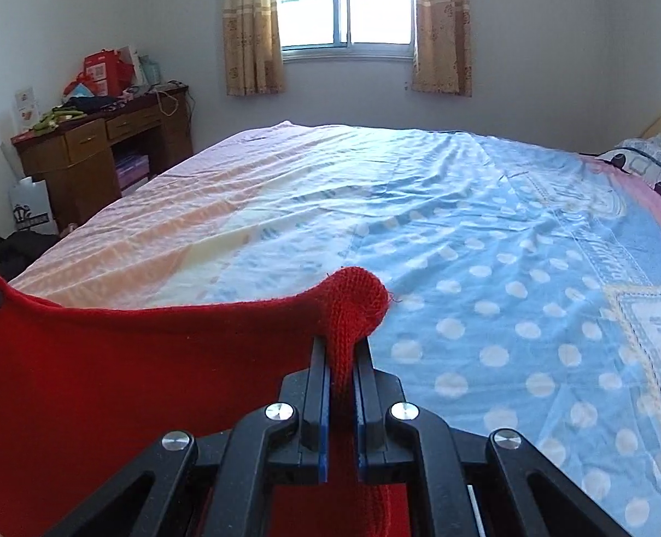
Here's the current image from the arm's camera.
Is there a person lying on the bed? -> No, nobody is there.
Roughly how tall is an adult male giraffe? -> An adult male giraffe is roughly 5 to 5.5 metres tall.
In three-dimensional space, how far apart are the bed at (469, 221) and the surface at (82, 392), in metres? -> 0.551
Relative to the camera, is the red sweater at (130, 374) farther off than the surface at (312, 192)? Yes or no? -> no
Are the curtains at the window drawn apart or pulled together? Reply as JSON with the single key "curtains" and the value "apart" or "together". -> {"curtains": "apart"}
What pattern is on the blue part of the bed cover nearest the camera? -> White polka dots
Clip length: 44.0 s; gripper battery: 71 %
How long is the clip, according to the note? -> The clip is 44.0 seconds long.
